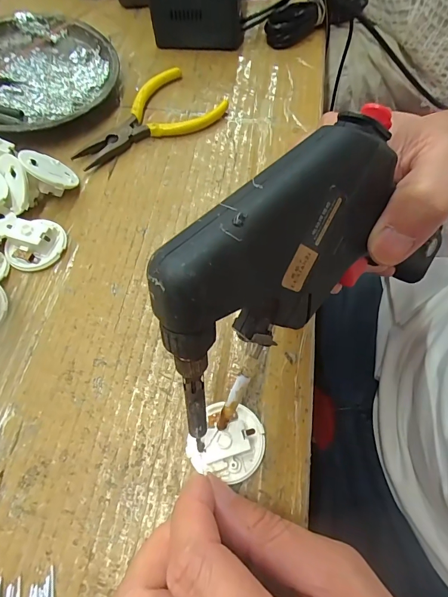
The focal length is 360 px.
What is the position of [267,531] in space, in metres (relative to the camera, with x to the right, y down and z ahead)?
(0.018, 0.097, 0.151)

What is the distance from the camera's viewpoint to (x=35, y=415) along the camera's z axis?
19.5 cm

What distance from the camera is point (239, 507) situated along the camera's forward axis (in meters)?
0.158

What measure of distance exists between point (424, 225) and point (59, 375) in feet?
0.650

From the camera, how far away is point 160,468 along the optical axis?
18.4 centimetres

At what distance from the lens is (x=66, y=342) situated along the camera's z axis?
0.213 meters

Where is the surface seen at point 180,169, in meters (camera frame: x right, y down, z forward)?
(-0.033, -0.097, 0.273)

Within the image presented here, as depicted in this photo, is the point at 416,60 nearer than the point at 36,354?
No

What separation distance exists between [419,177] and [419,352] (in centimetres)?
22.8

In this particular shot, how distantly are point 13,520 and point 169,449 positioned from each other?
7.9 centimetres

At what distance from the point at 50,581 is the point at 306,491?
12.4cm

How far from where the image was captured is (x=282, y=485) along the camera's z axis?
0.595 feet

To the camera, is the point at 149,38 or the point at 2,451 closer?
the point at 2,451

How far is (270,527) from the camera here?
0.152 m

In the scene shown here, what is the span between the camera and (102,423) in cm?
19.4

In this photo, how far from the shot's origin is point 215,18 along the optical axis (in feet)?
1.014

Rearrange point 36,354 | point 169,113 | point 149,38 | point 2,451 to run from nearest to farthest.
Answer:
1. point 2,451
2. point 36,354
3. point 169,113
4. point 149,38

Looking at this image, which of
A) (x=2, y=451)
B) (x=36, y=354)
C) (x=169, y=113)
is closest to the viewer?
(x=2, y=451)

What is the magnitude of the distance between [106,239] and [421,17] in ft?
2.274

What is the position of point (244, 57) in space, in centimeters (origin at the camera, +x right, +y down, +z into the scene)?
(1.9, -22.0, 33.2)

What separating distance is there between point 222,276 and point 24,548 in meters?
0.164

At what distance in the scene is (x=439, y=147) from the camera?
157 millimetres

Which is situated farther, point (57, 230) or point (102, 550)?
point (57, 230)
